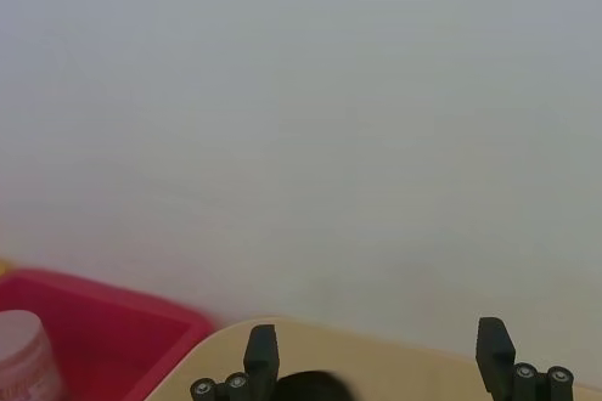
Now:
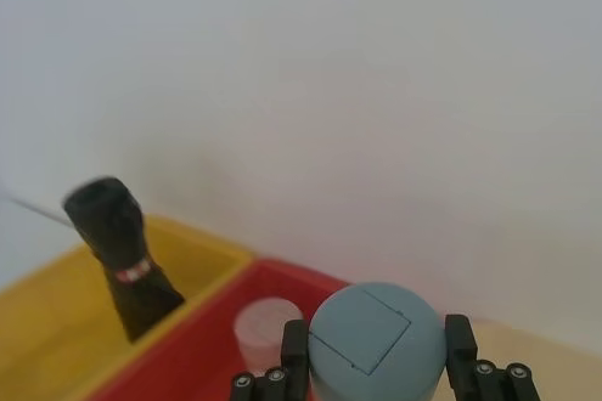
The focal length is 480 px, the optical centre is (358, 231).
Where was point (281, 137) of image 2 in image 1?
[13, 118]
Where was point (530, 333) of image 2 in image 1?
[308, 320]
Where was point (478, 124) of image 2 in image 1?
[210, 87]
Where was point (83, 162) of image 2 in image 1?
out of view
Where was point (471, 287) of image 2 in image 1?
[242, 276]
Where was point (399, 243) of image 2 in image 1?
[162, 234]
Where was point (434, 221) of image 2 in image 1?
[191, 204]
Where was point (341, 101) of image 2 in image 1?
[67, 69]
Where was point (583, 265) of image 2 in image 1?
[340, 238]
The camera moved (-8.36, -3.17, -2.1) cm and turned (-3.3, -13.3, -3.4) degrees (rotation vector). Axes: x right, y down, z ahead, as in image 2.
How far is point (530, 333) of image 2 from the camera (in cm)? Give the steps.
Same point in image 1: (308, 320)
Lens distortion: small
With the camera's turn undone = (308, 320) rotated by (3.3, 13.3, 3.4) degrees = (415, 292)
Shift in x = 415 - 530 = -115 px
Pixels from centre = 415 - 358 = 57 px
Depth = (focal length × move right - pixels from centre × move ahead) / shift = (480 × (-8.36) - 57 × (-2.1)) / (-115) = (-4012.8 - (-119.7)) / (-115) = -3893.1 / (-115) = 33.9 cm
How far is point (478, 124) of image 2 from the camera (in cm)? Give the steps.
Same point in image 1: (210, 87)
Lens distortion: small
With the camera's turn undone = (210, 87) rotated by (3.3, 13.3, 3.4) degrees = (333, 58)
Shift in x = 333 - 478 = -145 px
Pixels from centre = 333 - 358 = -25 px
Depth = (focal length × move right - pixels from centre × move ahead) / shift = (480 × (-8.36) - (-25) × (-2.1)) / (-145) = (-4012.8 - 52.5) / (-145) = -4065.3 / (-145) = 28.0 cm
